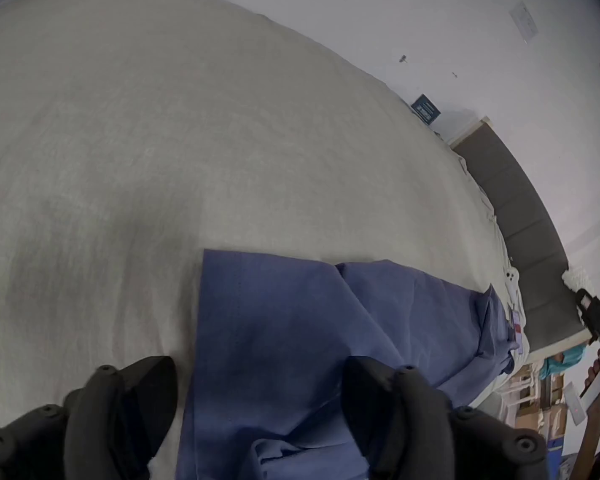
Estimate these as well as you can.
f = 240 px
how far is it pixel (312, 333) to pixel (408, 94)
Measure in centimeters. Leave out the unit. 132.7
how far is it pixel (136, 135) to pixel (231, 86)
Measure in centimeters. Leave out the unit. 13.7
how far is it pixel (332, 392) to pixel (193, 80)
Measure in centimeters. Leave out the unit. 29.3
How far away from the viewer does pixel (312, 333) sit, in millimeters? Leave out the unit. 132
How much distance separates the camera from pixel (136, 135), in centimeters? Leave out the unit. 13.4
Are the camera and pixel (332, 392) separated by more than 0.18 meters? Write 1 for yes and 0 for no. 0
